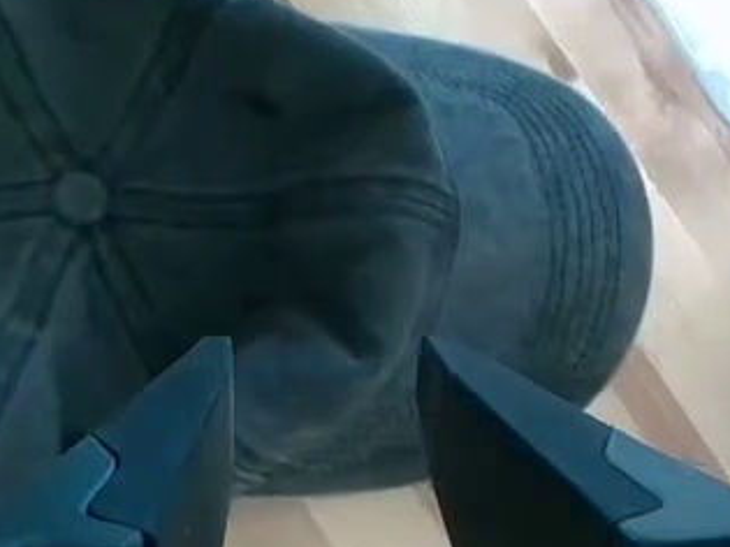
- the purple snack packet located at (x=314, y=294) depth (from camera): no purple snack packet visible
